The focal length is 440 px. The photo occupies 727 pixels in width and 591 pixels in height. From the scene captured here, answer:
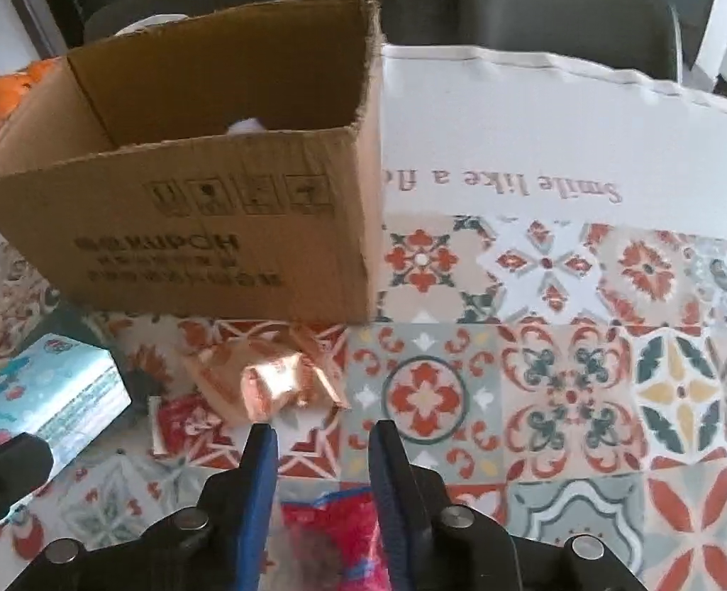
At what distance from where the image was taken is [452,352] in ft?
0.866

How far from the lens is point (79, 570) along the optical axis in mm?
54

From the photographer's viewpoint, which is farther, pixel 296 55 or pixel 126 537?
pixel 296 55

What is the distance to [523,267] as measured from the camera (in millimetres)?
296

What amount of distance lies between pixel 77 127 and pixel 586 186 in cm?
42.4

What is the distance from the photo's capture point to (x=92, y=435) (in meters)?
0.124

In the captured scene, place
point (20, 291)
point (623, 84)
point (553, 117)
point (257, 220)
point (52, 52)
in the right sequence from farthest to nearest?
point (52, 52) → point (623, 84) → point (553, 117) → point (20, 291) → point (257, 220)

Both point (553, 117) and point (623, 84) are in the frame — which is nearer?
point (553, 117)

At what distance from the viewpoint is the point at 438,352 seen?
0.264 meters

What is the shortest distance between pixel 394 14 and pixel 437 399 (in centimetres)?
155.8

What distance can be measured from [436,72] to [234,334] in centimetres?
36.6

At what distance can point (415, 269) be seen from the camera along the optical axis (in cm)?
29.8

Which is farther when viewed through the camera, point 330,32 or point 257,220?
point 330,32

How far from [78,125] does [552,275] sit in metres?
0.375

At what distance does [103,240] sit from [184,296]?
0.067m

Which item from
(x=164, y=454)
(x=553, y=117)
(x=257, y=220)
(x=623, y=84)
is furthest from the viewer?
(x=623, y=84)

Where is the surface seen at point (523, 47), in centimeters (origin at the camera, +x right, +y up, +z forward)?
(22.5, 34.0, 50.2)

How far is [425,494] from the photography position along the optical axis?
83mm

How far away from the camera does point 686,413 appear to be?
22.9 centimetres

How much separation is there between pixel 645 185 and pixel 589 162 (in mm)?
60

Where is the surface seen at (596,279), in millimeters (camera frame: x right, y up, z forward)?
(171, 13, 288)

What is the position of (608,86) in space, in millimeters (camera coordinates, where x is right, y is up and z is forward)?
(308, 260, 436)

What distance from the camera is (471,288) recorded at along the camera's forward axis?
0.288m
